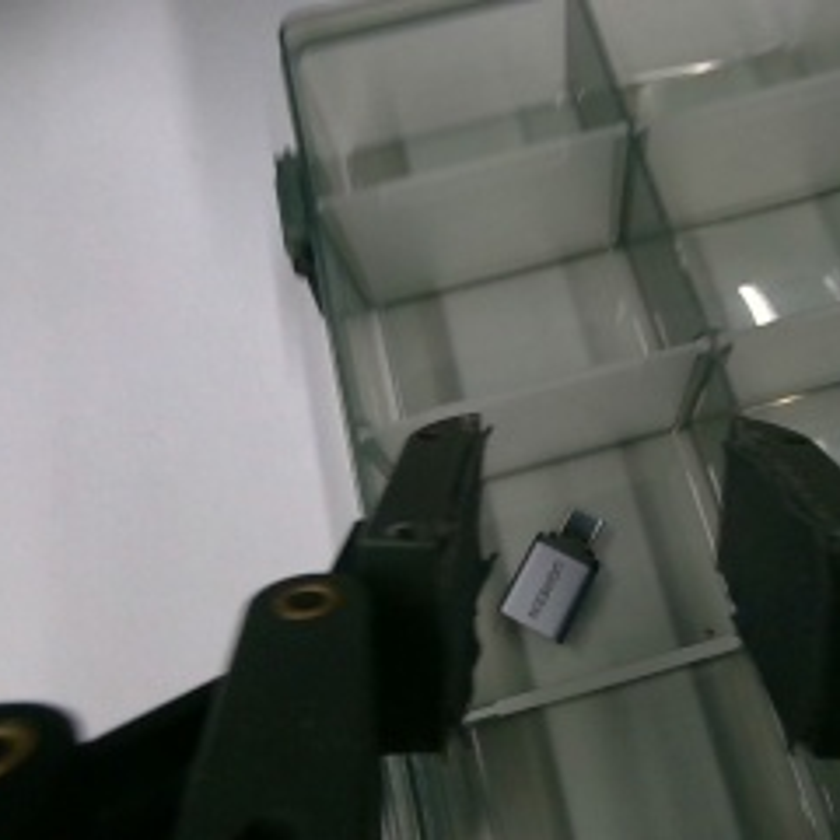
Hey, how wide's the small silver USB adapter?
15mm.
length the small silver USB adapter please
(A) 26mm
(B) 52mm
(A) 26mm
